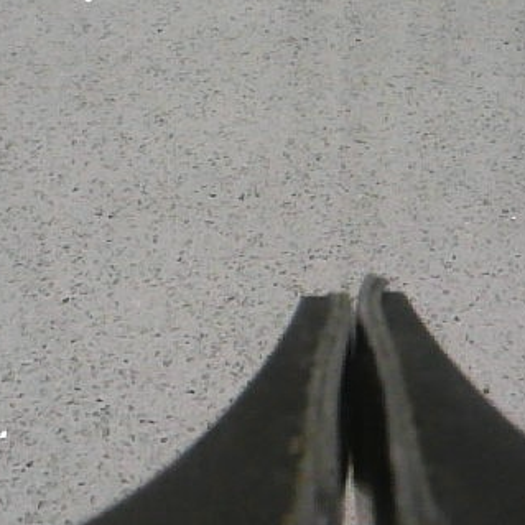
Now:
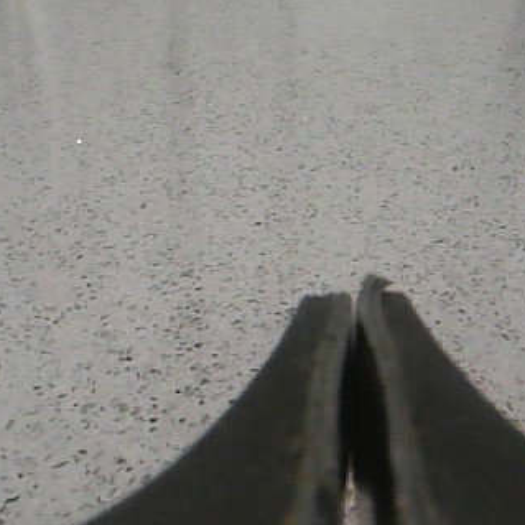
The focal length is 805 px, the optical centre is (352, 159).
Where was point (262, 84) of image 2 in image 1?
[47, 85]
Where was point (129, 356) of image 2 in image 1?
out of view
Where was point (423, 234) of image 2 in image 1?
[215, 288]
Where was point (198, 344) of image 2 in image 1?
[28, 458]
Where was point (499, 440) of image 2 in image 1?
on the gripper
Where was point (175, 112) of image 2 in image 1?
out of view
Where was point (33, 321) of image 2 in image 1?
out of view
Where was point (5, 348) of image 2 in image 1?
out of view
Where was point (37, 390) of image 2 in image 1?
out of view
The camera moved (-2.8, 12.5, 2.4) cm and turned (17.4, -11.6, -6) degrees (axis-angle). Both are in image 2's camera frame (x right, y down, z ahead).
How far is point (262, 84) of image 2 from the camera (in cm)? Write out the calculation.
In image 1: (47, 85)
Lens distortion: small
Without the rotation = (47, 85) rotated by (-17.4, 11.6, 6) degrees = (217, 308)
Disparity in y = 308 - 84 = 224 px
Pixels from centre = 308 - 159 = 149 px
Depth = (focal length · move down - pixels from centre · move ahead) / disparity = (805 · 12.5 - 149 · 2.4) / 224 = (10062.5 - 357.6) / 224 = 9704.9 / 224 = 43.3 cm
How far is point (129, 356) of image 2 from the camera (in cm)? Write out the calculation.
In image 1: out of view, so can't triangulate
Depth ≈ 23.4 cm
